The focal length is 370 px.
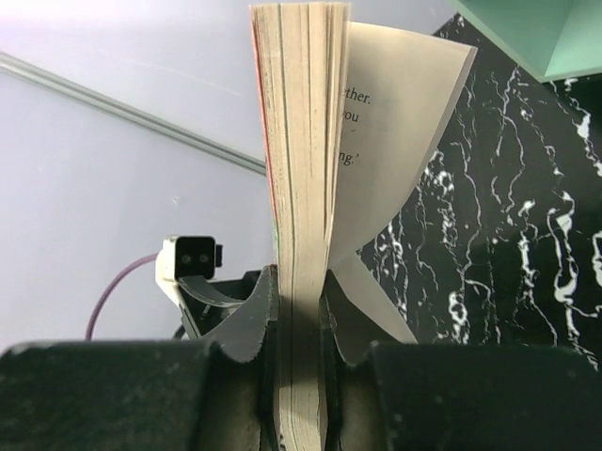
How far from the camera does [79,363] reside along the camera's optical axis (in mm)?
33

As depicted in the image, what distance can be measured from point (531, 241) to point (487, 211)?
0.074 m

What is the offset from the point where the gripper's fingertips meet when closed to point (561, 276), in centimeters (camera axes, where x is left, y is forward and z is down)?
(-26.6, 22.7, 2.9)

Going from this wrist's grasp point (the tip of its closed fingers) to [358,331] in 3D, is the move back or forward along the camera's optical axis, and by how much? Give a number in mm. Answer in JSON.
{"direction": "back", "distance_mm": 66}

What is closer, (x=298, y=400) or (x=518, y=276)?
(x=298, y=400)

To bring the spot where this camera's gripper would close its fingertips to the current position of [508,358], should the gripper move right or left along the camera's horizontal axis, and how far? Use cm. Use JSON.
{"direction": "right", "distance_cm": 2.0}

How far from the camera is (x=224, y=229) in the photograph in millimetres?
1006

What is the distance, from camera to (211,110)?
0.926m

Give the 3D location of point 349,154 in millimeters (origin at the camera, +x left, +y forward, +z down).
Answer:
(-16, 128, -26)

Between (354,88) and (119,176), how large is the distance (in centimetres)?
90.7

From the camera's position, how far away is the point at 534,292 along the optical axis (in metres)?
0.394

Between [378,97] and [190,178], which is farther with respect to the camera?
[190,178]

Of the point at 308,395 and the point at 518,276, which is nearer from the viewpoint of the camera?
the point at 308,395

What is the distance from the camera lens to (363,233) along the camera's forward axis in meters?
0.137

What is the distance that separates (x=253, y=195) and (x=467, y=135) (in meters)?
0.677

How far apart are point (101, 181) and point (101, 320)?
0.324 m

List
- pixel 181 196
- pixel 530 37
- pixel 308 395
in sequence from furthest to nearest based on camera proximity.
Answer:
pixel 181 196
pixel 530 37
pixel 308 395

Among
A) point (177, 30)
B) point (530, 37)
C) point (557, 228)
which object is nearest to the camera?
point (557, 228)

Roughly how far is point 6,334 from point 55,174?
0.349m

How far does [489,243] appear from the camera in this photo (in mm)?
458

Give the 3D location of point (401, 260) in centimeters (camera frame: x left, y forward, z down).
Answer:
(-15.2, 58.2, 4.9)

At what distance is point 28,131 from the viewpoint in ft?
2.663

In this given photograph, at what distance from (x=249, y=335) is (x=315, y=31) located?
67 millimetres

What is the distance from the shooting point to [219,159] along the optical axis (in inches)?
41.69

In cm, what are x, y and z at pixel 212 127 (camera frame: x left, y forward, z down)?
(24.9, 98.7, -27.5)

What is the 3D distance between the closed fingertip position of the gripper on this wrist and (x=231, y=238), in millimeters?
886

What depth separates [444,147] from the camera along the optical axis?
1.887ft
